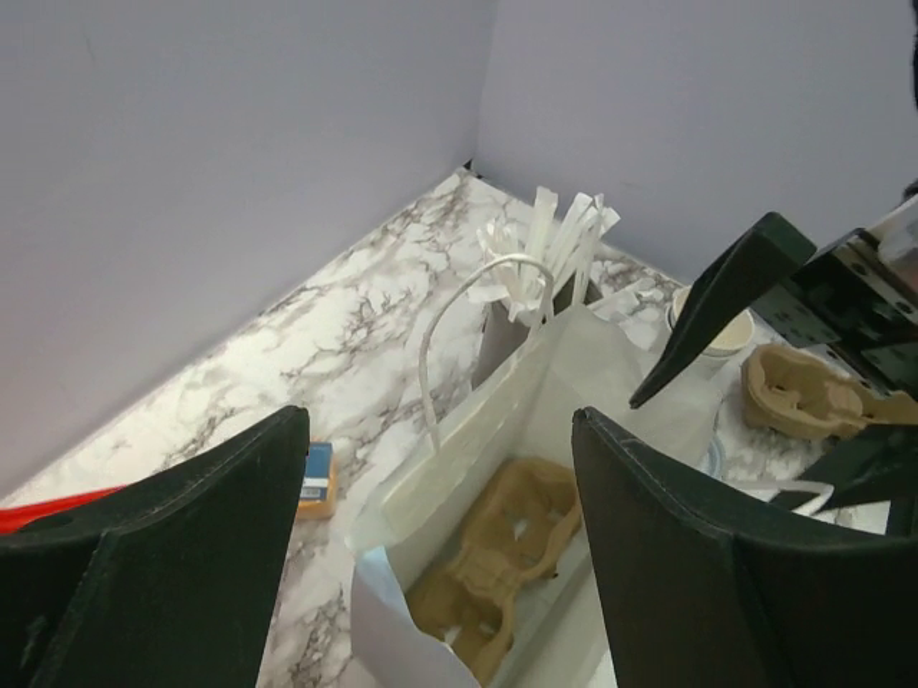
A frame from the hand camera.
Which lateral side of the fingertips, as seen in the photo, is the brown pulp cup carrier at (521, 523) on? right
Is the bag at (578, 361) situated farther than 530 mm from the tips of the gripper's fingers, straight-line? no
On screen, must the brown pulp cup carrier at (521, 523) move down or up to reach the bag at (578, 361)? up
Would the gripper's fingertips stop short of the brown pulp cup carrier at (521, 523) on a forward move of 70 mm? yes
